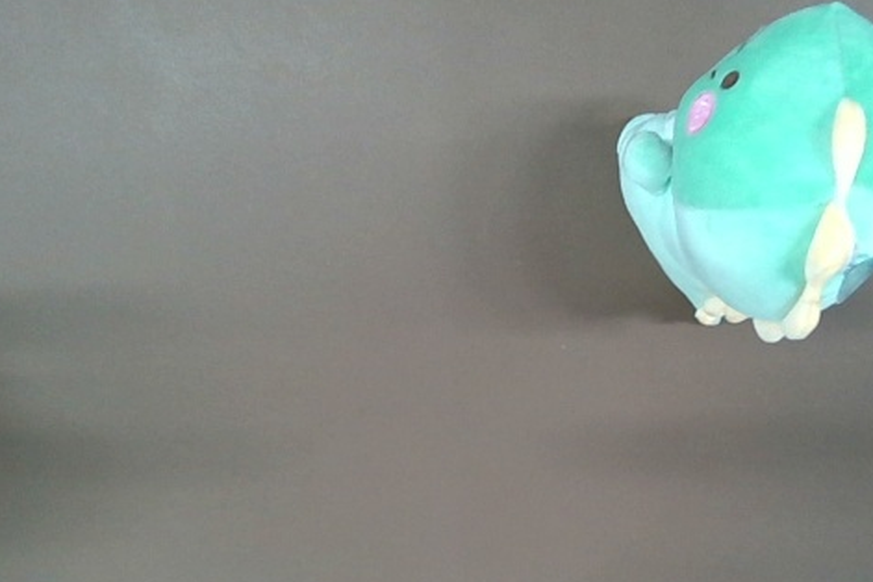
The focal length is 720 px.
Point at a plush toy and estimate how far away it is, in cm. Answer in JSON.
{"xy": [773, 189], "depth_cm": 27.9}
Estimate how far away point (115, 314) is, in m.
0.481
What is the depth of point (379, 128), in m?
0.438
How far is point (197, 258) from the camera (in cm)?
46.7
